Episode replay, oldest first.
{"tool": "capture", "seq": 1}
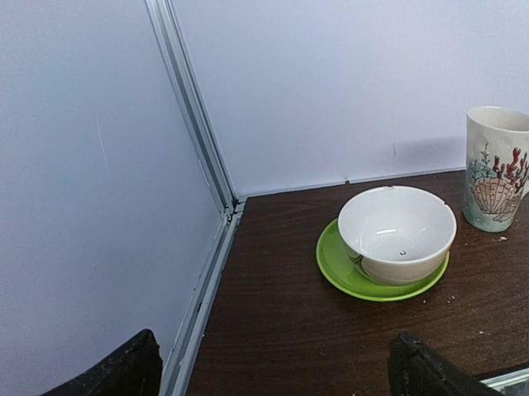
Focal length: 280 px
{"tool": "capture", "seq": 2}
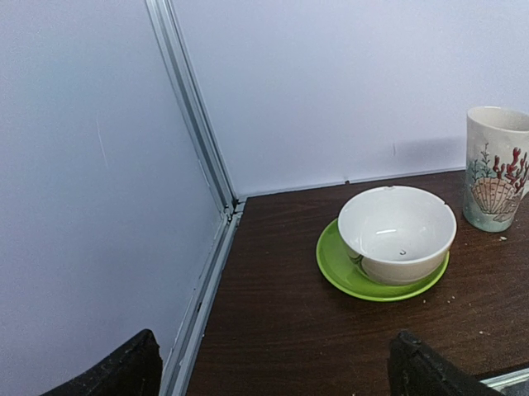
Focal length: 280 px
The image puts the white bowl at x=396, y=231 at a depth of 11.5 inches.
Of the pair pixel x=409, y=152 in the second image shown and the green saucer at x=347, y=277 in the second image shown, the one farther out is pixel x=409, y=152 in the second image shown.
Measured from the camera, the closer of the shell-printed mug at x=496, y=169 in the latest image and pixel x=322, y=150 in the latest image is the shell-printed mug at x=496, y=169 in the latest image.
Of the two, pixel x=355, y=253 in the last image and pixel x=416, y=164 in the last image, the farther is pixel x=416, y=164 in the last image.
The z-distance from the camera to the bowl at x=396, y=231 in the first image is 11.5 inches.
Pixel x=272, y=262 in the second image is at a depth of 13.4 inches.
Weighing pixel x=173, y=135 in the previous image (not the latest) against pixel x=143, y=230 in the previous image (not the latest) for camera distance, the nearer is pixel x=143, y=230 in the previous image (not the latest).
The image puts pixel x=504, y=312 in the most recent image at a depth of 7.5 inches.
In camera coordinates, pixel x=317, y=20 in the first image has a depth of 13.7 inches.
